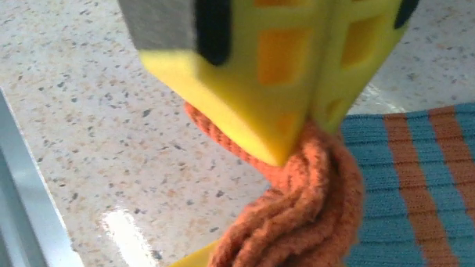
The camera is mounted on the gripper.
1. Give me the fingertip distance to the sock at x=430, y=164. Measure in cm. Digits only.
7.9
